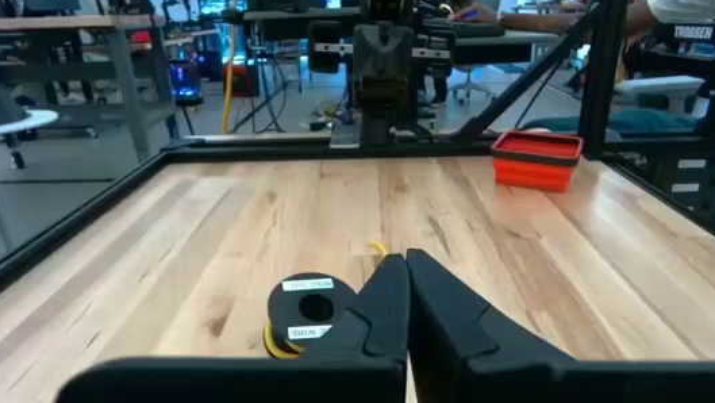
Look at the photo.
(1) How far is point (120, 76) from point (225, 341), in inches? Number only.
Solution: 103.6
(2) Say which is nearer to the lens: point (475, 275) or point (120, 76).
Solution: point (475, 275)
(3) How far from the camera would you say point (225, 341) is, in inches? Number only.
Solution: 13.7
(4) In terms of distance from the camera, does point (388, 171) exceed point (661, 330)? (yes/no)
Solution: yes
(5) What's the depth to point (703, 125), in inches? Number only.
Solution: 30.0
